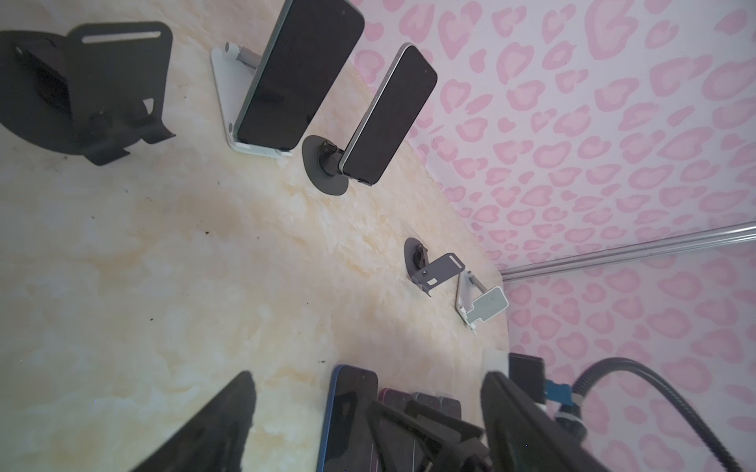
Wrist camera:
fingertips → the phone stand at pixel (82, 84):
205 millimeters
jaw tip to the black stand at pixel (426, 274) distance:
375 millimeters
